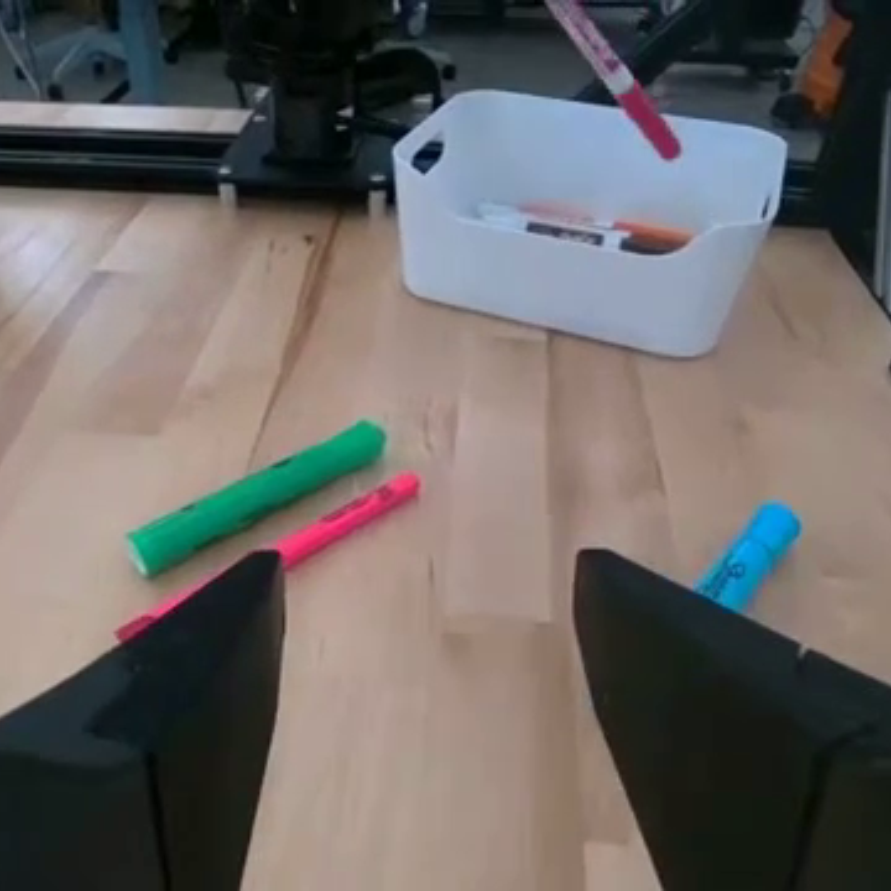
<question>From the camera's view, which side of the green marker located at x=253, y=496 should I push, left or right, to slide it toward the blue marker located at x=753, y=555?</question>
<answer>Left</answer>
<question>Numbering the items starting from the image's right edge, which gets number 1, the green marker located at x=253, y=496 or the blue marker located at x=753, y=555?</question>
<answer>The blue marker</answer>
